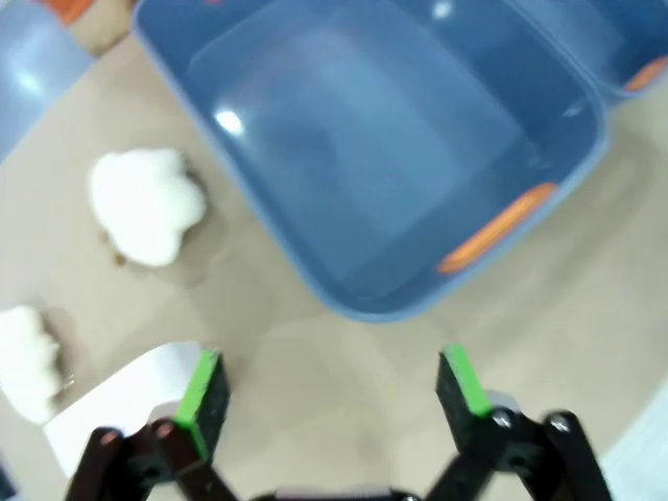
Could you figure out which of pixel (258, 173) and pixel (149, 479) is farther away?
Pixel (258, 173).

how far past pixel (661, 263) is pixel (93, 84), depth-wise
About 4.8 centimeters.

Straight-line distance, pixel (93, 84) to pixel (251, 92)?
About 18.3 centimeters.

what depth is pixel (248, 339) at
About 26.3 centimeters.

What's the camera's distance to pixel (251, 92)?
About 27.5 centimeters.

Range to pixel (374, 129)?
About 26.8 centimeters.

What's the distance between pixel (661, 263) and pixel (374, 129)?
About 28.6 centimeters.

